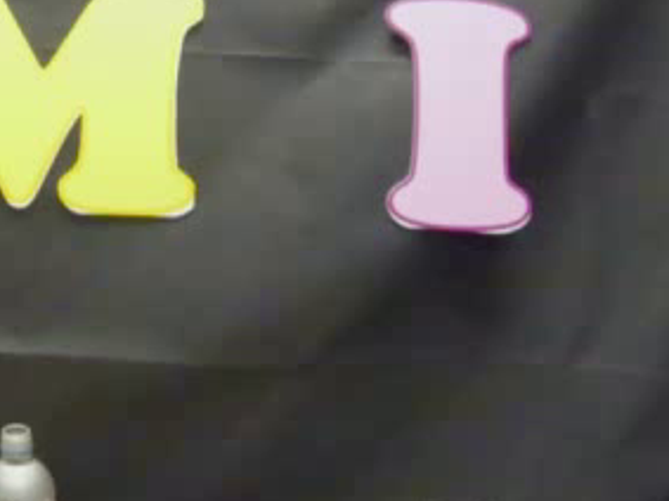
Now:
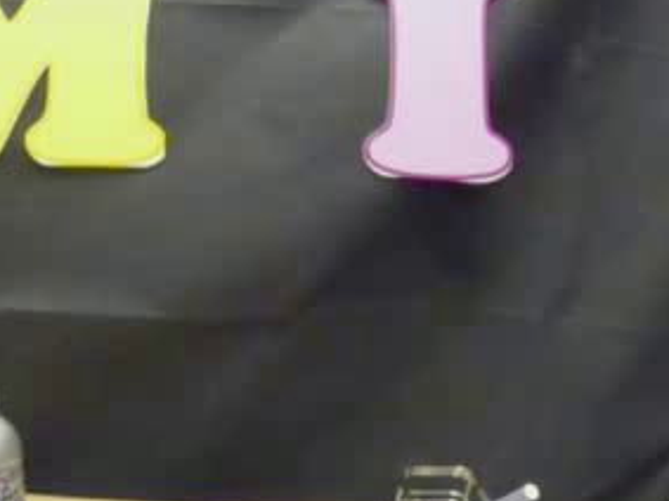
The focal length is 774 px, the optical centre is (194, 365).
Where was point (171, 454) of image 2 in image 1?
[197, 496]
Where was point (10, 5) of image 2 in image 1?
[44, 53]
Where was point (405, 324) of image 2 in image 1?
[426, 370]
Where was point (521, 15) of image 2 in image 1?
[540, 65]
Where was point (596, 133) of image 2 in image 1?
[612, 181]
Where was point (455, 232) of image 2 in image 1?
[474, 281]
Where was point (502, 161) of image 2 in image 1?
[521, 213]
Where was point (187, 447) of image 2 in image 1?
[213, 488]
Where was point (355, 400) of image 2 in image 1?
[377, 443]
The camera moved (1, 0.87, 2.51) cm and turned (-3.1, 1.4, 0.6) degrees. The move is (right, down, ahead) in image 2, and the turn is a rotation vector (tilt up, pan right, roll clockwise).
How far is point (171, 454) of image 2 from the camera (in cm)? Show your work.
In image 1: (197, 496)
Lens distortion: too large to triangulate
Depth ≈ 90.0 cm
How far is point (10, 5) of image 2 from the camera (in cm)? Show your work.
In image 1: (44, 53)
Lens distortion: too large to triangulate
Depth ≈ 74.4 cm
